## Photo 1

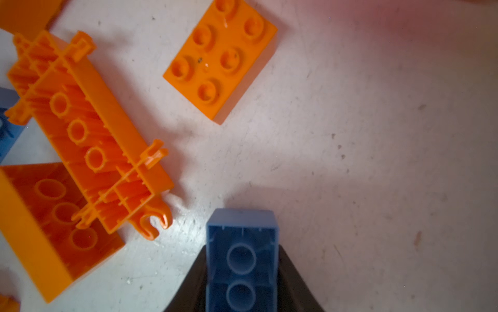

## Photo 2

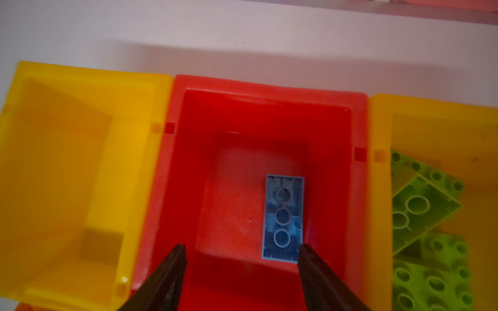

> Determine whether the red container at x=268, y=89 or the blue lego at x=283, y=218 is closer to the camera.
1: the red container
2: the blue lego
1: the red container
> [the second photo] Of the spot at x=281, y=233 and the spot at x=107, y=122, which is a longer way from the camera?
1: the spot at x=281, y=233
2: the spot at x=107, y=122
2: the spot at x=107, y=122
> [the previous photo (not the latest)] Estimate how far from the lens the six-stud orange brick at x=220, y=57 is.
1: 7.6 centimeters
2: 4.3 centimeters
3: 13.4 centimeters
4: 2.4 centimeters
1: 7.6 centimeters
